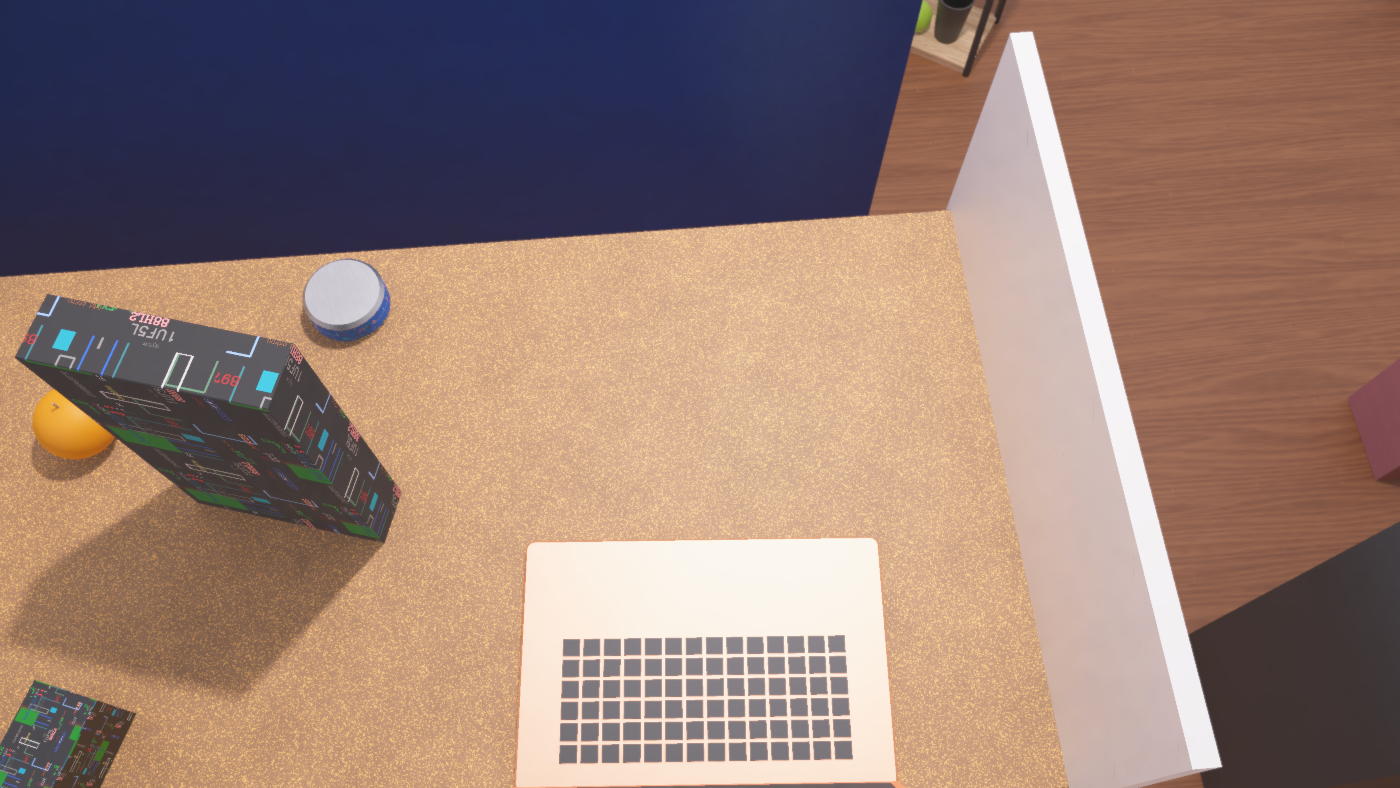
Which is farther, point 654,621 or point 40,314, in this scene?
point 654,621

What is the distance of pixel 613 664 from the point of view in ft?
3.448

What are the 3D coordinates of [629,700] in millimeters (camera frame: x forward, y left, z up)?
(1039, 64, -280)

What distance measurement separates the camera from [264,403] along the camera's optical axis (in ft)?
2.649

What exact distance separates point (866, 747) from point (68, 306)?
29.44 inches

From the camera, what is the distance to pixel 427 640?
1.072 metres

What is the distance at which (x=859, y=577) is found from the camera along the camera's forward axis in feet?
3.562

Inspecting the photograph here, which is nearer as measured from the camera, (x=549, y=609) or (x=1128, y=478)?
(x=1128, y=478)

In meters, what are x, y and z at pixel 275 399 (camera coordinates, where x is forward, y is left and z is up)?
(0.816, 0.305, -0.004)

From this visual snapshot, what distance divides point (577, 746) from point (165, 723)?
1.247 ft

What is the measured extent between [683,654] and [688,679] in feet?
0.077

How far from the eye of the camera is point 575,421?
1163 millimetres

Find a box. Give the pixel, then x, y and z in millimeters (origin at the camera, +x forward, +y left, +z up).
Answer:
(215, 414), at (843, 359, -15)

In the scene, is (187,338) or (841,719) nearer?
(187,338)

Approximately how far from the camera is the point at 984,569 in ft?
3.614

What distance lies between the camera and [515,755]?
1.030 m

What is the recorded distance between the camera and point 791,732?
1.027 metres

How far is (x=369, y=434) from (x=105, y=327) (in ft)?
1.153
